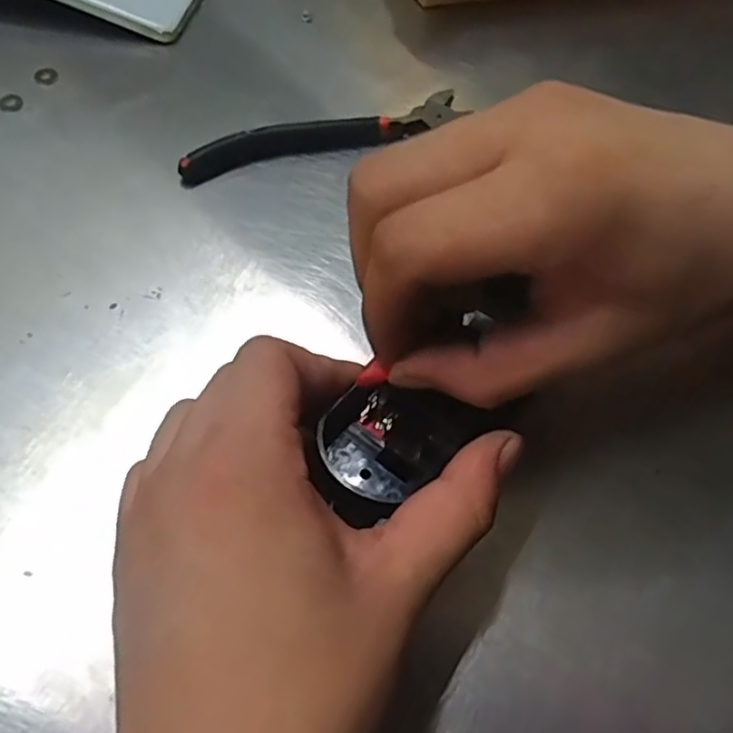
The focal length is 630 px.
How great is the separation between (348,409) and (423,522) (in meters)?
0.055

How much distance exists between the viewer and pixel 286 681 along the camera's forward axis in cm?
13.6

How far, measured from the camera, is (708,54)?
38.8 centimetres

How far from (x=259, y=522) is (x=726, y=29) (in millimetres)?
422

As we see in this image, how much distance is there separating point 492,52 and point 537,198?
11.24 inches

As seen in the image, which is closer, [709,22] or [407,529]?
[407,529]

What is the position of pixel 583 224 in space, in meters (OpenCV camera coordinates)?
(0.051, -0.033, 0.148)

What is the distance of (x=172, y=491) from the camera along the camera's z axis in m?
0.164

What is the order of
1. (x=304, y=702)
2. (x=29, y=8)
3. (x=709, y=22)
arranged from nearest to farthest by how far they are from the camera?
(x=304, y=702) < (x=29, y=8) < (x=709, y=22)

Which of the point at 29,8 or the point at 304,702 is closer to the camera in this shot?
the point at 304,702

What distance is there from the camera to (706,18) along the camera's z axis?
0.386 metres

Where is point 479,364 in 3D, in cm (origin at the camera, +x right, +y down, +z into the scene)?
(3.2, -0.1, 18.1)

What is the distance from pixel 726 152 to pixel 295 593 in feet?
0.502

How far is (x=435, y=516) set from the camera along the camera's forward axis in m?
0.179

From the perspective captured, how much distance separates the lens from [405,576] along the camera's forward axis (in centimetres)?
16.7

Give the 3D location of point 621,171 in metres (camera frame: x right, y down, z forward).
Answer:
(0.059, -0.045, 0.146)

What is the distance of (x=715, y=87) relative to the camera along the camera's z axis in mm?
389

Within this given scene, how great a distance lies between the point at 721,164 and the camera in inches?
6.22

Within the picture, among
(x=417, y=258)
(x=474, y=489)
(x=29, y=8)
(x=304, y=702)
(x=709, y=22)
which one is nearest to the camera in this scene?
(x=304, y=702)

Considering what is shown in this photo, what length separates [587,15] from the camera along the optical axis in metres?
0.379

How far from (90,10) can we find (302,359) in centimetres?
26.3

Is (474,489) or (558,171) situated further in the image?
(474,489)

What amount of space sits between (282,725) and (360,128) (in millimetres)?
259
